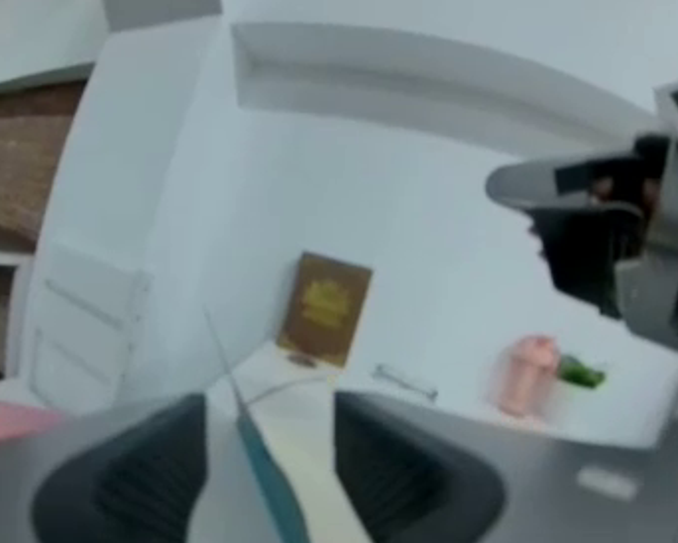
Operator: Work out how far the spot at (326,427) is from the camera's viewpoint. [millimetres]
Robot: 381 mm
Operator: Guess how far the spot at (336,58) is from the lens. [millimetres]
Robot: 651 mm
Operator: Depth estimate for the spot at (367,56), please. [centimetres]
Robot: 62.7 cm
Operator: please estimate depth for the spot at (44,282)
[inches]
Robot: 19.9 in
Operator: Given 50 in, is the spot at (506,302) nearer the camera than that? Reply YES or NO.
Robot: YES
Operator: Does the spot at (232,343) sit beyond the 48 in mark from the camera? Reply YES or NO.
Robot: NO
